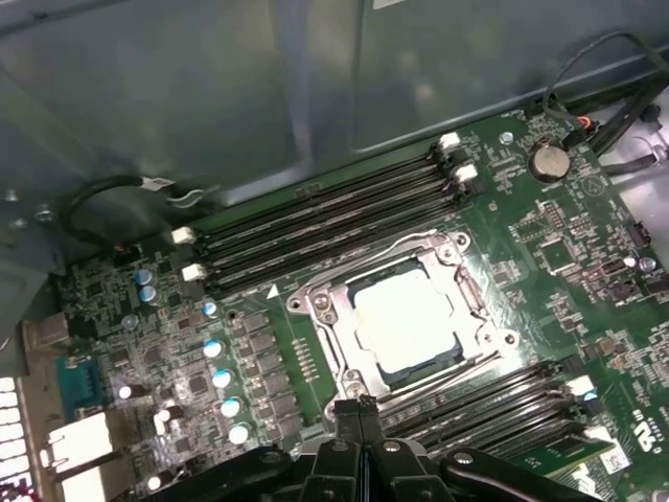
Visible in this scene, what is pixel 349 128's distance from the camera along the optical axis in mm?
203

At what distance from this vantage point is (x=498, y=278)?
21.7 cm

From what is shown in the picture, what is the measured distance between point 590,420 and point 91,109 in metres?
0.236

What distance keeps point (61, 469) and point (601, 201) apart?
292mm

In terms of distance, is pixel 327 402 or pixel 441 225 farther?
pixel 441 225

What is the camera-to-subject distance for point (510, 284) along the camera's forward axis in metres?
0.216

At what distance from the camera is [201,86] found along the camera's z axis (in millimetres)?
144

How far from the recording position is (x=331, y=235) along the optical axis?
0.221 meters

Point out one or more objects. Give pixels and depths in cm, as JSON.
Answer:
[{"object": "green motherboard", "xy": [545, 240], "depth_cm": 22.3}, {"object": "metal-framed socket", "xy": [315, 314], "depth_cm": 20.7}, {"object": "cpu", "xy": [405, 320], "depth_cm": 20.3}]

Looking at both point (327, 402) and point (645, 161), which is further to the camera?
point (645, 161)

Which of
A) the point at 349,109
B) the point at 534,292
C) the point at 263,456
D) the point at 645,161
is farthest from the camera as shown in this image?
the point at 645,161

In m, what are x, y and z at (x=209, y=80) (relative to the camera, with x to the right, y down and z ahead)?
(-0.042, -0.061, 0.143)

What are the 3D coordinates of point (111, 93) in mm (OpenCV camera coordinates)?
(-71, -52, 132)

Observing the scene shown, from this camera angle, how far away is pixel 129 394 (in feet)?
0.621

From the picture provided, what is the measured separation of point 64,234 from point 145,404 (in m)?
0.088

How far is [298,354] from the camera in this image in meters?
0.205

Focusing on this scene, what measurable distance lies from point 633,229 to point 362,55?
0.175 meters

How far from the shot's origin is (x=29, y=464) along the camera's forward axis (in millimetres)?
158
